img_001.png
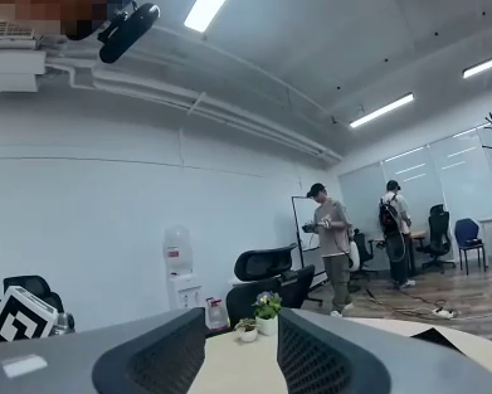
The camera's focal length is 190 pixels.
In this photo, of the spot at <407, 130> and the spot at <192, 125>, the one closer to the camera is the spot at <192, 125>.
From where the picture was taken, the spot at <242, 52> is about 2.48 meters away.
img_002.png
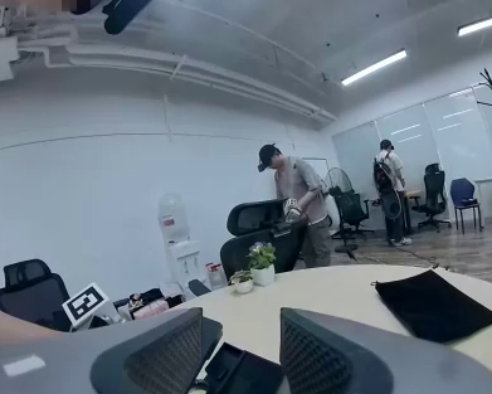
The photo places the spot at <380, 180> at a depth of 2.57 meters.
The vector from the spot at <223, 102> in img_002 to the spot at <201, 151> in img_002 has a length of 1.00 meters.
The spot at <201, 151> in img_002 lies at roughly 2.42 meters from the camera.
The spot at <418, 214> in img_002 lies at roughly 2.90 meters from the camera.
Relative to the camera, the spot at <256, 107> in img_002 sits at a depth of 3.28 meters.
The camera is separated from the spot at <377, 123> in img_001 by 3.79 meters.
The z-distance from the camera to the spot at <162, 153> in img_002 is 2.10 meters.
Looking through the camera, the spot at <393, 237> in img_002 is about 2.54 meters away.
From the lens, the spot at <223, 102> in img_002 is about 2.84 meters away.
